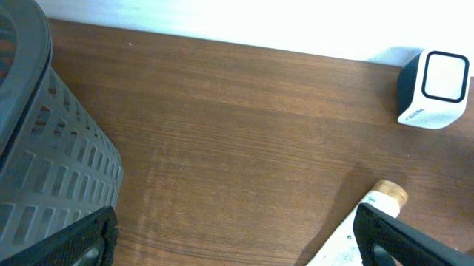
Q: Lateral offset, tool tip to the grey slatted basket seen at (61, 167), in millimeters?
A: left 163
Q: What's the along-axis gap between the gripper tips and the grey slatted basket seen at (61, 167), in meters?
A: 0.114
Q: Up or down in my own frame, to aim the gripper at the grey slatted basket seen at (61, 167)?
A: down
